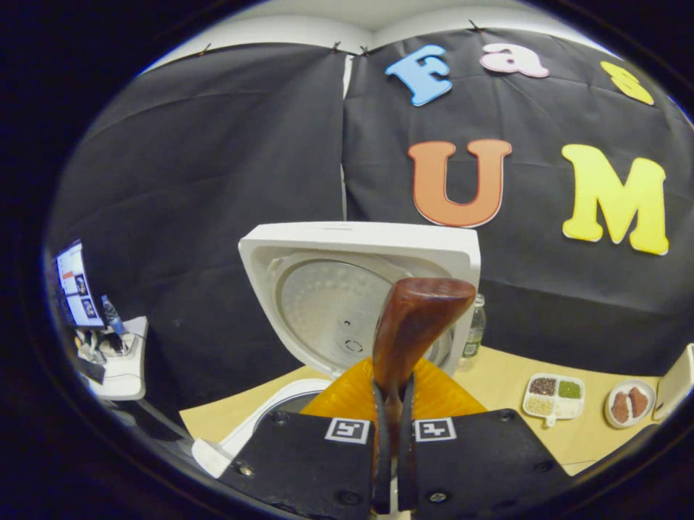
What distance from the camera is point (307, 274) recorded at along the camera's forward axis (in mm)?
203

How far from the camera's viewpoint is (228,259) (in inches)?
33.41

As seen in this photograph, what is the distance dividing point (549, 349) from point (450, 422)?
27.12 inches

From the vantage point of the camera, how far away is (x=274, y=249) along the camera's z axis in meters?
0.20

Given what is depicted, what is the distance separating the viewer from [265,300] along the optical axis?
0.789 ft

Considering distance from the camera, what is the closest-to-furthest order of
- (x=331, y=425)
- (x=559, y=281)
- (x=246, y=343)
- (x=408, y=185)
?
(x=331, y=425)
(x=559, y=281)
(x=408, y=185)
(x=246, y=343)

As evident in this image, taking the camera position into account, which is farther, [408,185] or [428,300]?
[408,185]

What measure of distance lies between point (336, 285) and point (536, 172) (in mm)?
628

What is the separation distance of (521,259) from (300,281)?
1.910 feet

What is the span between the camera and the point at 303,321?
24.6 centimetres

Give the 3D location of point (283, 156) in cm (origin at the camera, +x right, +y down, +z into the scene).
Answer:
(-26.7, -45.1, 80.2)

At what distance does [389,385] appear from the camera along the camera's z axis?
0.10 meters

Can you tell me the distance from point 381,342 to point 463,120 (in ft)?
2.42

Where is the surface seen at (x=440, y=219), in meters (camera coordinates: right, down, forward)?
(0.275, -0.141, 0.642)

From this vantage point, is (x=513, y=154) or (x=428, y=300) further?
(x=513, y=154)

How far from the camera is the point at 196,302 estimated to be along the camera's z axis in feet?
2.69

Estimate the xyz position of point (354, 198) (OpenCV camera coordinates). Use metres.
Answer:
(0.023, -0.269, 0.867)

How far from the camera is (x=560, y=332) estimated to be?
40.4 centimetres

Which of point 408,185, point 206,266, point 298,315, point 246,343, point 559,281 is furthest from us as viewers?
point 246,343

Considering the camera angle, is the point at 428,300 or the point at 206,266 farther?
the point at 206,266

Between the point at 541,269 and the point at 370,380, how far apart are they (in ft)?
1.99

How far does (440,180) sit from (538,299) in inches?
19.08

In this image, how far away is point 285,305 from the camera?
24.3 centimetres
